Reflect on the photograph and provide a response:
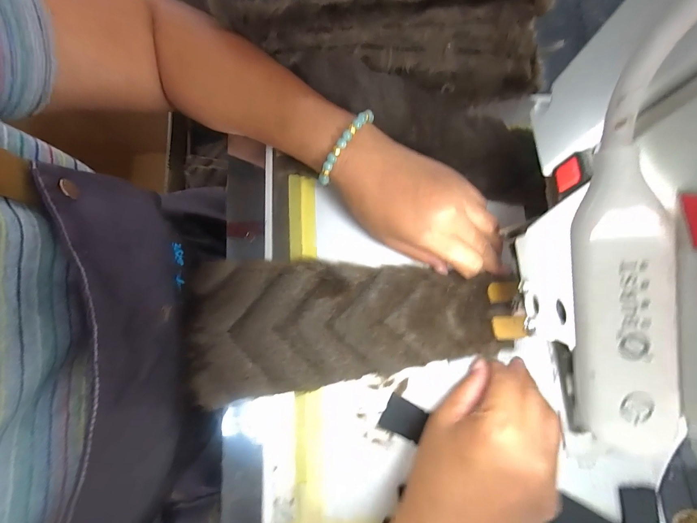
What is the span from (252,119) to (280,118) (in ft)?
0.114

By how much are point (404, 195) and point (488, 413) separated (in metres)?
0.155

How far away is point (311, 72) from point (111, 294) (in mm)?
248

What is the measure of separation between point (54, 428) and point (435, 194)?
270 mm

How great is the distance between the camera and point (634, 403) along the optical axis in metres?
0.110

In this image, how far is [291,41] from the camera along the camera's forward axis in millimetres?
286

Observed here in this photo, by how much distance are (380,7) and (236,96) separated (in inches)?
5.39

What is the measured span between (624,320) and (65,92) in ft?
1.185

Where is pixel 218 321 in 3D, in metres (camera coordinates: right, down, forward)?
(-0.108, 0.050, 0.267)

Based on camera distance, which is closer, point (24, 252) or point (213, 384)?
point (24, 252)

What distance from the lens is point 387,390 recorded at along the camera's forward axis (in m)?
0.270

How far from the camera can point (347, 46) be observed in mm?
291

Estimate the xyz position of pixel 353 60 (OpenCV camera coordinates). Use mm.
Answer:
(5, -181, 289)

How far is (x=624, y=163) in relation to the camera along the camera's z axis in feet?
0.336

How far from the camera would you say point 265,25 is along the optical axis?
268 mm

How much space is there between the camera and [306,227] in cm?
29.4

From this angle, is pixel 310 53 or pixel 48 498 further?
pixel 310 53

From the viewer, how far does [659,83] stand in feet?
0.394

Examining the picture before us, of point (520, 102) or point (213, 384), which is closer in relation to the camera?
point (213, 384)

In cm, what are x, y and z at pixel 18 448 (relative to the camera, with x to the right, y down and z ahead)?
(-16.5, 9.3, 16.0)

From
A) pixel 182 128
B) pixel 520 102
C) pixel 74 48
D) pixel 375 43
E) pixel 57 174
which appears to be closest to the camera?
pixel 57 174

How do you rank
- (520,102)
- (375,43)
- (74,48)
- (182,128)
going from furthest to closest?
(182,128), (520,102), (375,43), (74,48)

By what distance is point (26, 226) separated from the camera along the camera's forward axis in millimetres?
172
